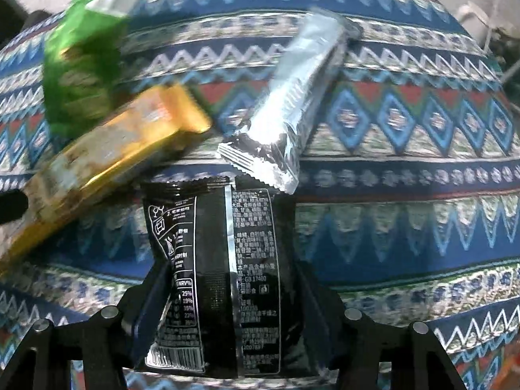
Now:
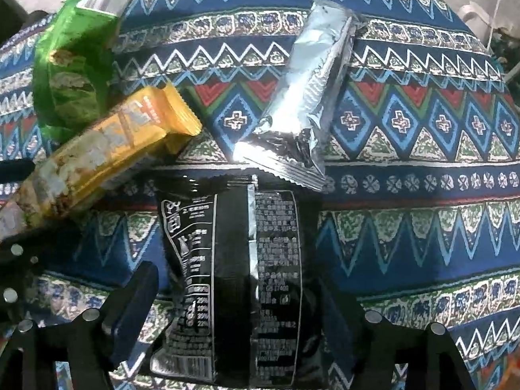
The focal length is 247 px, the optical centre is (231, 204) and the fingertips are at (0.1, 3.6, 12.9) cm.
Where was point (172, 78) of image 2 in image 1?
[177, 78]
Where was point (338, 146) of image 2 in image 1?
[336, 142]
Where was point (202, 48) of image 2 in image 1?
[206, 49]
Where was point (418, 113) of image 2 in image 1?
[413, 111]
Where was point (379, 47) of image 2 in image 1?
[377, 48]
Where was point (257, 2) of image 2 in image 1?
[259, 5]
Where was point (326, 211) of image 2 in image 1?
[325, 203]
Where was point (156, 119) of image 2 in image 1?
[167, 116]
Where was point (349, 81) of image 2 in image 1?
[347, 81]
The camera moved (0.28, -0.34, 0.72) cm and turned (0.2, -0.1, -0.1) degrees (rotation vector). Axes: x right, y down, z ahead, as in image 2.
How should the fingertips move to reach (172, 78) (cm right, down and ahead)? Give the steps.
Match in image 1: (177, 78)
Lens distortion: too large to triangulate
Depth ≈ 14.5 cm
Right of the camera ≈ -3.9 cm
Down from the camera ≈ -8.3 cm
Offset = (right, down, depth) - fingertips = (-3.9, -8.3, 14.5) - (0.1, 3.6, 12.9) = (-4.0, -11.9, 1.6) cm
Between the fingers? no
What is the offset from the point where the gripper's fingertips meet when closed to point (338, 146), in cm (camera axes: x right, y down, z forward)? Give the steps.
Match in image 1: (336, 142)
Lens distortion: too large to triangulate
Depth ≈ 12.0 cm
Right of the camera ≈ 5.7 cm
Down from the camera ≈ -3.1 cm
Offset = (right, down, depth) - fingertips = (5.7, -3.1, 12.0) - (0.1, 3.6, 12.9) = (5.6, -6.7, -0.9) cm
Between the fingers? no
